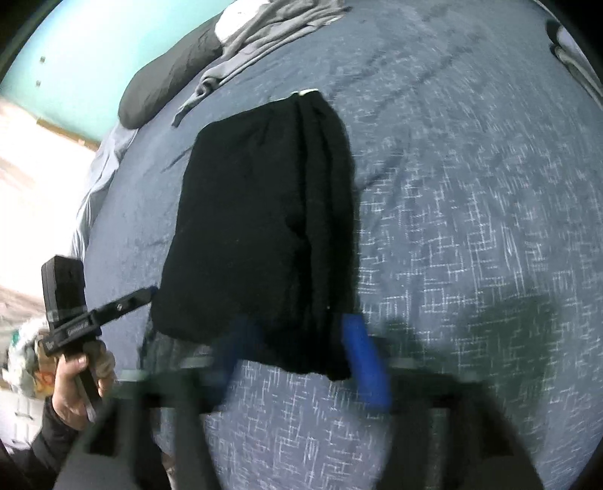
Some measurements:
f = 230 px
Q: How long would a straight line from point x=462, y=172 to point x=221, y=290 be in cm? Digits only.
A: 22.3
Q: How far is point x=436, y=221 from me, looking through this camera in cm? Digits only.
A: 15.3
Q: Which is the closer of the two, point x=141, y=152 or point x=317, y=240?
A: point x=317, y=240
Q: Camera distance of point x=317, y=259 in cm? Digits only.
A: 16.0
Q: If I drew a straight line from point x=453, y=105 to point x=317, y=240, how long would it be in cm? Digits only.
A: 20.6
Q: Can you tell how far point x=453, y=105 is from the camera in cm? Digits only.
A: 16.1
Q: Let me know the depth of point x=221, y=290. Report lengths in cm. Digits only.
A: 18.1
